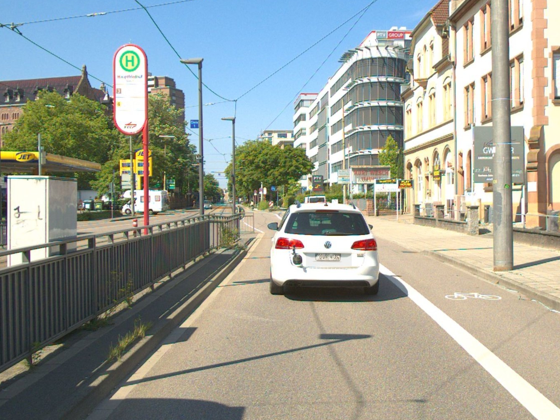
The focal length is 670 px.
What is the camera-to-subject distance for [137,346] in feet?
21.2

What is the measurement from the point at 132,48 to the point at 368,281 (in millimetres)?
5215

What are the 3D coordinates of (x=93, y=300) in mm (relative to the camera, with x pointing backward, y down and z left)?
(-7352, 915, 1985)

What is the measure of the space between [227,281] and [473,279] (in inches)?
184

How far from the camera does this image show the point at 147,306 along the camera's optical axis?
8567mm

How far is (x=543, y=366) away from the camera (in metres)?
5.97

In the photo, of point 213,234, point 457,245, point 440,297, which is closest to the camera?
point 440,297

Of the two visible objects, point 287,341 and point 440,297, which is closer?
point 287,341

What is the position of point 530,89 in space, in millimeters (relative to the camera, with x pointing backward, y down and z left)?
(-27249, -4795, -10430)

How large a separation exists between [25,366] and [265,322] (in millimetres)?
3247

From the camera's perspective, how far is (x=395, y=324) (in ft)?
26.6

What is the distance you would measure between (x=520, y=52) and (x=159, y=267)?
74.1 feet

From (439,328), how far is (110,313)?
3.84 m

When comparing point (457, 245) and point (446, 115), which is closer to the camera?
point (457, 245)

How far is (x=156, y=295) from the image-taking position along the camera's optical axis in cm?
959

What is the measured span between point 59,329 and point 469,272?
31.3 ft

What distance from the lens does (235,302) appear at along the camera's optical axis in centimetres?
986

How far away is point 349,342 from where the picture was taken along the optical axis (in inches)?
280

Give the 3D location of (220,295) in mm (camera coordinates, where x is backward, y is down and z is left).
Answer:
(-10539, 1271, 920)

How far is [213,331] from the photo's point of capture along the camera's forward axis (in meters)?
7.71

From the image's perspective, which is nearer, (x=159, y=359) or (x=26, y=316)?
(x=26, y=316)

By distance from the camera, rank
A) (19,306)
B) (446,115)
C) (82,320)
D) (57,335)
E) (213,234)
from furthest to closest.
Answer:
1. (446,115)
2. (213,234)
3. (82,320)
4. (57,335)
5. (19,306)

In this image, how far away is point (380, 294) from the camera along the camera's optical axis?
10303mm
